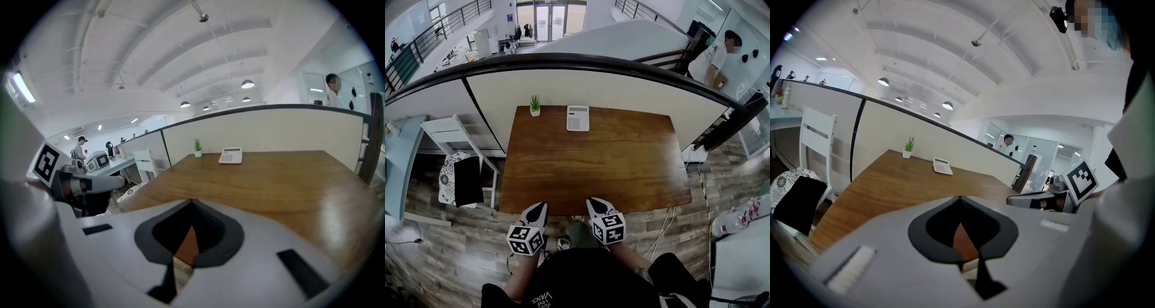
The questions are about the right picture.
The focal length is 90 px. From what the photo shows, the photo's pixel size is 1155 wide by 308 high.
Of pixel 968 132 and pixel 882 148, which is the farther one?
pixel 968 132

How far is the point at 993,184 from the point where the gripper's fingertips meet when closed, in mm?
666

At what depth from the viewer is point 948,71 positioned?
122.27 inches

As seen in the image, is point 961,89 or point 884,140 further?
point 961,89

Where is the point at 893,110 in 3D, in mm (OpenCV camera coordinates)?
(-431, -270, 465)

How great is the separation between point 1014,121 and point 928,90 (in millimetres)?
4945

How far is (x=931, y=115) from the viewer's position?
5872 mm

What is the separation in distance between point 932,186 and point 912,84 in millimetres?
6332

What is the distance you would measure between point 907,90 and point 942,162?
21.505 ft

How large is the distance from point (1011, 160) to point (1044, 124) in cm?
287.0

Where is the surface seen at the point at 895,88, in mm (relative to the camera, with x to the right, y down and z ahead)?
(-4168, -4123, 4277)

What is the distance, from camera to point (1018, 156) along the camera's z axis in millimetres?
3747

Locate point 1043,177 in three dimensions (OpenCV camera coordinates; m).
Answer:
(3.034, 0.918, 2.620)

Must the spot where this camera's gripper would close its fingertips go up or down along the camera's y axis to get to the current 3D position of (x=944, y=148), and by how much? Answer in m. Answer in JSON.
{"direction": "up", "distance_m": 0.089}

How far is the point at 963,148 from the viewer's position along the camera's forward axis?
74.2 centimetres

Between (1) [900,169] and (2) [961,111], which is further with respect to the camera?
(2) [961,111]

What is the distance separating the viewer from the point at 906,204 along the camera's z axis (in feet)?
0.679

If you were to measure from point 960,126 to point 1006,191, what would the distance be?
5.106m

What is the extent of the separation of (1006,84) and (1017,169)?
128.16 inches

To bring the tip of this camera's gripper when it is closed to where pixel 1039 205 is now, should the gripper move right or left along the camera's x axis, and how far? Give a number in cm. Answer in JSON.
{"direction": "right", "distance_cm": 13.2}

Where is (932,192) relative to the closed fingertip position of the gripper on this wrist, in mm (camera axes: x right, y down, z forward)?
(-116, 95, 204)

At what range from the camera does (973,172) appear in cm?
80.4

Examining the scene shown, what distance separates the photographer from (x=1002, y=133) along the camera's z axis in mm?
4369

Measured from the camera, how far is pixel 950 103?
388.2cm

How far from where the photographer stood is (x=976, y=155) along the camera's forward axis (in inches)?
32.00

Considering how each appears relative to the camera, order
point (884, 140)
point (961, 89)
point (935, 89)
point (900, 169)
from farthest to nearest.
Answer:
point (935, 89) → point (961, 89) → point (884, 140) → point (900, 169)

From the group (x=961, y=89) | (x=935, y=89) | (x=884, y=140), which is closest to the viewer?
(x=884, y=140)
